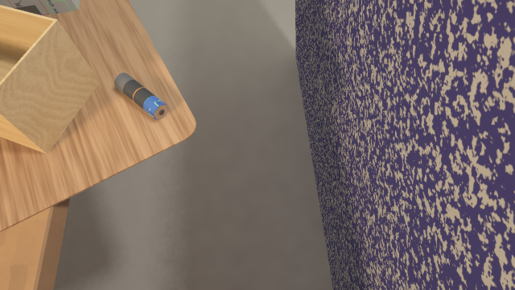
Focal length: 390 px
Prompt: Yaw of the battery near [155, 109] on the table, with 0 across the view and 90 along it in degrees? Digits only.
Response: 42

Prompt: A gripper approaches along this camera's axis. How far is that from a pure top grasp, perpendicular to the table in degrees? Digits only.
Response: 30

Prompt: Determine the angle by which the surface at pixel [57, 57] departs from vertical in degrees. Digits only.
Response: 0

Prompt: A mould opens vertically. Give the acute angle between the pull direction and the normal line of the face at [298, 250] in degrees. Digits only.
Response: 0

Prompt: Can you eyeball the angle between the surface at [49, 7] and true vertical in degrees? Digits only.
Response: 0

